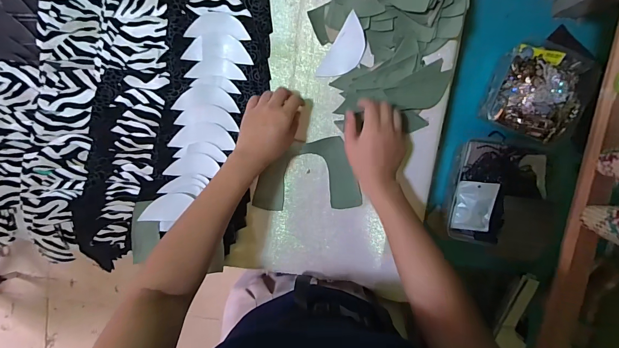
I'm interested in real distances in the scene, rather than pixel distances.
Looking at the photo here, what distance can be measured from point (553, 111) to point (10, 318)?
216.4 centimetres

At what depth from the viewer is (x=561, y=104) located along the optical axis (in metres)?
0.577

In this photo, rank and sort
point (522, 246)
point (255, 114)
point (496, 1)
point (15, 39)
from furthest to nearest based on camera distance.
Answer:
point (522, 246)
point (496, 1)
point (15, 39)
point (255, 114)

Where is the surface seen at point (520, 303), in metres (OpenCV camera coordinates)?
(0.436, 0.267, 0.665)

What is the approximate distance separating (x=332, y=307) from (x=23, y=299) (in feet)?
5.459

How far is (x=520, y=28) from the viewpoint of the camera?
613 millimetres

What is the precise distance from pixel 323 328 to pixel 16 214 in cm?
53.8

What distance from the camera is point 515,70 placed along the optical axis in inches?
22.50

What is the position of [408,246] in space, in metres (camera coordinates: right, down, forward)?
(0.123, 0.090, 0.401)

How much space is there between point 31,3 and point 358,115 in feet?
1.683

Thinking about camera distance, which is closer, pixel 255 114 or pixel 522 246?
pixel 255 114

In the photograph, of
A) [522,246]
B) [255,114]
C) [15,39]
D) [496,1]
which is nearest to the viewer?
[255,114]

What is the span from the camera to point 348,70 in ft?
1.666

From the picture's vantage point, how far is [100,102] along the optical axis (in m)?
0.501

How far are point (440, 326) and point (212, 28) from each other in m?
0.508

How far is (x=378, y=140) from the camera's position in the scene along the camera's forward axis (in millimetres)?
419

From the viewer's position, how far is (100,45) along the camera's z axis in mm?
491

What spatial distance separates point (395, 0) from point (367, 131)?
19.7 cm

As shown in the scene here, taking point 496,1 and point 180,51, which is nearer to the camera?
point 180,51

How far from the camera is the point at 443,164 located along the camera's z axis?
66.1 cm

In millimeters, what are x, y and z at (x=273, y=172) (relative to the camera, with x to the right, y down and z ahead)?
(-59, -2, 534)

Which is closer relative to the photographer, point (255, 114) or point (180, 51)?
point (255, 114)

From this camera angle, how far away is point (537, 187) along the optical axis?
0.617 m
